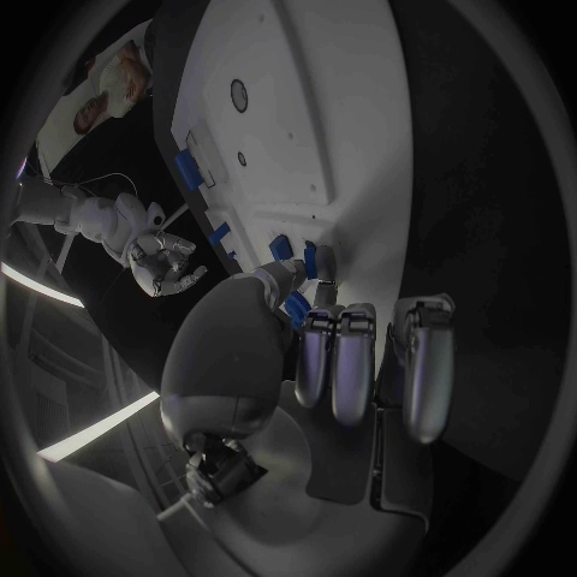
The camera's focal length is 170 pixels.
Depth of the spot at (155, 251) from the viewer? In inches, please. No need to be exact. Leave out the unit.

10

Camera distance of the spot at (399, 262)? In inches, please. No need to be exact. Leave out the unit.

4

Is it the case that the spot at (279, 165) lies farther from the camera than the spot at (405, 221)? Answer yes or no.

Yes.

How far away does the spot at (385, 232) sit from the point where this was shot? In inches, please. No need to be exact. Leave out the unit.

4

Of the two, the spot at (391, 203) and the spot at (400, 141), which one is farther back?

spot at (391, 203)

